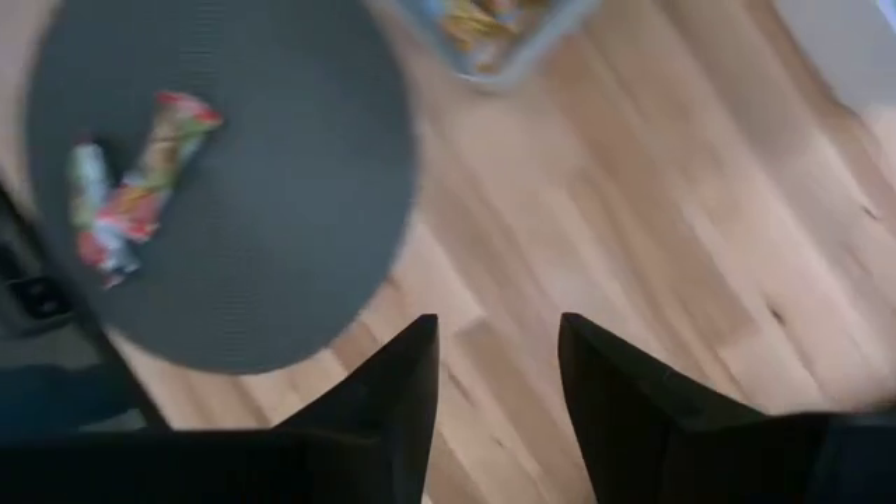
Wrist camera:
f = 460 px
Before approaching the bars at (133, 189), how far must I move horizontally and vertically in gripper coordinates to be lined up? You'd move 27.2 centimeters left and 2.4 centimeters down.
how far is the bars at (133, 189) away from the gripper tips The bars at (133, 189) is 38.4 centimeters away.
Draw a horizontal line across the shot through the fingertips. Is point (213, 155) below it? No.
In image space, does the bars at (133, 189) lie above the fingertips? Yes.
